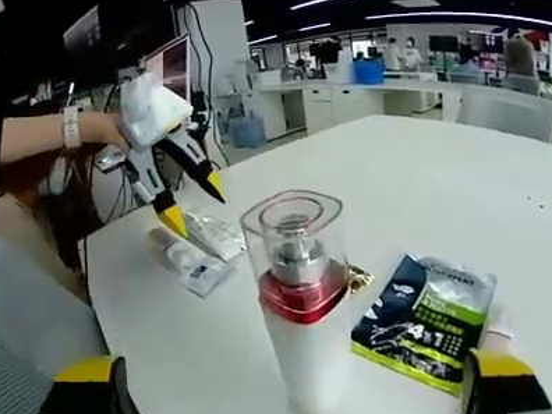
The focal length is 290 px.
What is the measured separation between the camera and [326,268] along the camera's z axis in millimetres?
125

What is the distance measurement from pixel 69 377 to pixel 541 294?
1.282 ft

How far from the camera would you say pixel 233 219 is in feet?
1.622

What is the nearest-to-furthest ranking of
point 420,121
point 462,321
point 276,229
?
point 276,229 → point 462,321 → point 420,121

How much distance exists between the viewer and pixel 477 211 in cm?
38.4

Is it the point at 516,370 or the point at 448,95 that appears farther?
the point at 448,95

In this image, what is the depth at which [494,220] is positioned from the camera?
1.152 feet

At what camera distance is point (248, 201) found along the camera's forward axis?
1.790 feet

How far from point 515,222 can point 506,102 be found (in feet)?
2.783

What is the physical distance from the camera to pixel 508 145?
0.637 metres

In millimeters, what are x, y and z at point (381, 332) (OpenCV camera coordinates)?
(95, 113, 237)

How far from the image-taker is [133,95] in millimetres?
272

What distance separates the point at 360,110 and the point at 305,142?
2030 millimetres

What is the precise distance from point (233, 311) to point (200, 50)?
4.657 meters

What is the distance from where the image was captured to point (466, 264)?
0.290m

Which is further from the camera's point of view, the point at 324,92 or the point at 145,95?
the point at 324,92

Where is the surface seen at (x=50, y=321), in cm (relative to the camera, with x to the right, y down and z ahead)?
(-27.7, 13.1, 25.9)

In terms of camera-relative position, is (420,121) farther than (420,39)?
No

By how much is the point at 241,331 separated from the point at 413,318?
168 mm

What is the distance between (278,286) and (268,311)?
0.019 m

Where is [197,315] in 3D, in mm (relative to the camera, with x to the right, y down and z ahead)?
(-89, 119, 303)

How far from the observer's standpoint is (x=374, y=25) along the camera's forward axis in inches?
184.38

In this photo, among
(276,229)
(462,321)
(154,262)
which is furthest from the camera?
(154,262)
